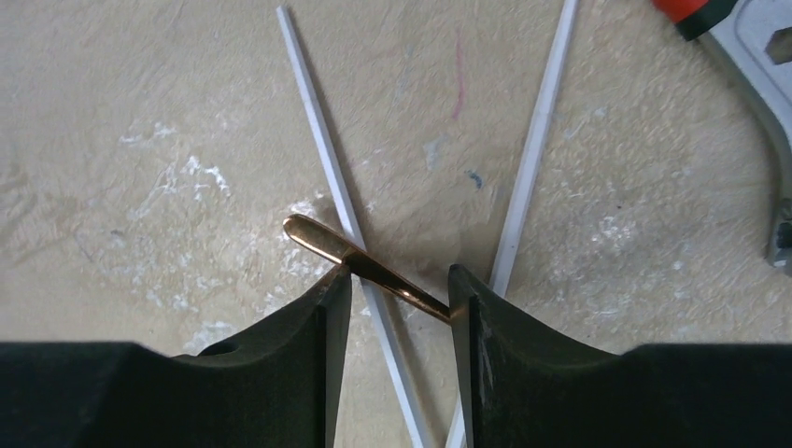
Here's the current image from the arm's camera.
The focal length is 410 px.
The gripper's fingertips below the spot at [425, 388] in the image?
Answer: no
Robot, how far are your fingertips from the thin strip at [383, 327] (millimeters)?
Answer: approx 29 millimeters
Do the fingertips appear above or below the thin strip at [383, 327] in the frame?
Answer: above
